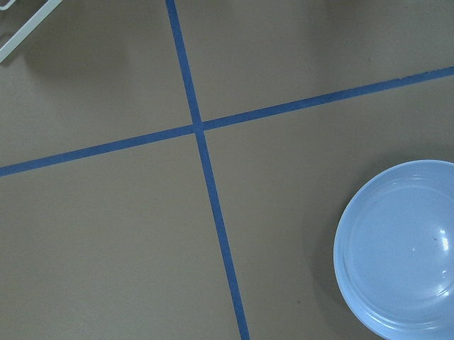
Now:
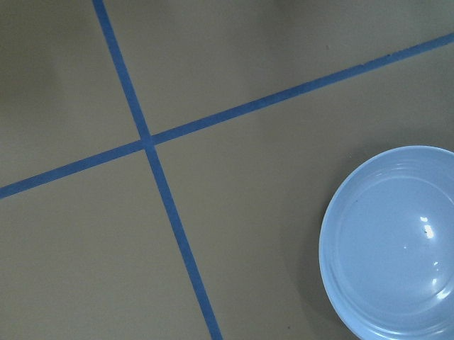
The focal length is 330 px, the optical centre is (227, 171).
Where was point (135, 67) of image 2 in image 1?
[195, 60]
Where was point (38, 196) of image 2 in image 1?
[103, 161]
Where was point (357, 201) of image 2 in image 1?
[376, 202]
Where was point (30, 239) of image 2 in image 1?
[93, 196]
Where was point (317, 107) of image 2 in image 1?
[352, 113]
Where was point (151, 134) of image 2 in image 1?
[202, 120]
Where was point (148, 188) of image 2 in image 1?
[194, 166]
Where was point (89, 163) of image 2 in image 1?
[147, 139]
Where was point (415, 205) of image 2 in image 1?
[429, 213]
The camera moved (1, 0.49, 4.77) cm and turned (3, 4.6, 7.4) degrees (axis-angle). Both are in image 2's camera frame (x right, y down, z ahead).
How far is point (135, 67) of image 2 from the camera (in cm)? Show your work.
Same point in image 1: (195, 60)
Lens distortion: small
Corrected for the turn = (195, 60) rotated by (-3, -4.6, -7.4) degrees = (156, 84)
Shift in x = 156 - 135 = 21 px
Pixels from centre = 156 - 227 = -71 px
Depth = (focal length * move right - pixels from centre * move ahead) / shift = (330 * 1 - (-71) * 4.77) / 21 = (330 - (-338.67)) / 21 = 668.67 / 21 = 31.8 cm
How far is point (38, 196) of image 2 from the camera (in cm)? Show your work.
Same point in image 1: (103, 161)
Lens distortion: small
Corrected for the turn = (103, 161) rotated by (-3, -4.6, -7.4) degrees = (73, 197)
Shift in x = 73 - 38 = 35 px
Pixels from centre = 73 - 227 = -154 px
Depth = (focal length * move right - pixels from centre * move ahead) / shift = (330 * 1 - (-154) * 4.77) / 35 = (330 - (-734.58)) / 35 = 1064.58 / 35 = 30.4 cm
